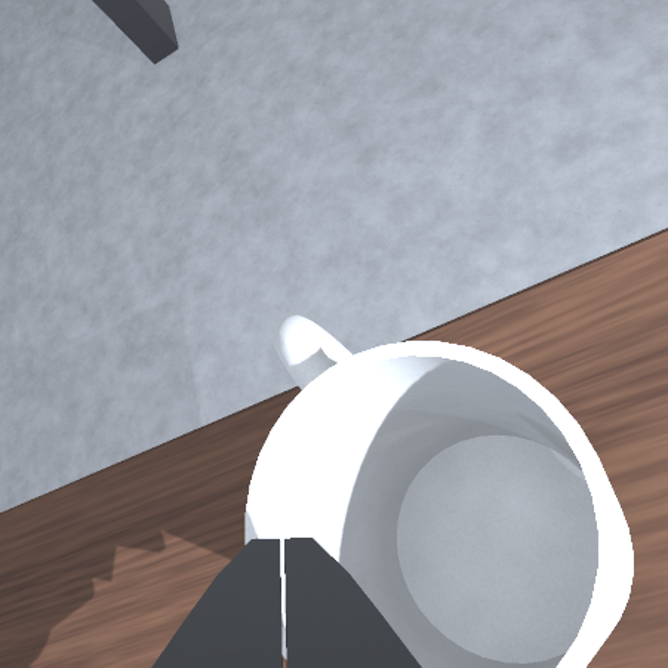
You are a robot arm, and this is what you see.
side-to-side offset of the mug @ (x=446, y=499) from fingertips
No need to be exact. Say it as you would aloud.

Fifty-two millimetres to the right

tcp to the mug @ (x=446, y=499) along the approach axis, how far
No need to be exact. Say it as you would aloud.

Eighty-four millimetres

Should the hand be moved left or right to match up with the spot at pixel (x=642, y=507)?

Right

